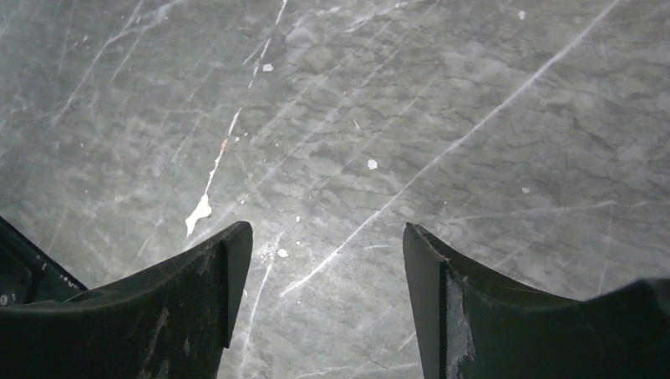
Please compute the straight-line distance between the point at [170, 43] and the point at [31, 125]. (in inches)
~7.5 inches
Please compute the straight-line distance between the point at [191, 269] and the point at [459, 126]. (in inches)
~7.5 inches
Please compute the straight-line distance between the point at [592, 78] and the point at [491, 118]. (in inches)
~2.3 inches
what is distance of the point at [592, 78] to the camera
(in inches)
~8.1 inches
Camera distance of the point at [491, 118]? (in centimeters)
~22.5 centimeters
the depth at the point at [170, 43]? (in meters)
~0.312 meters
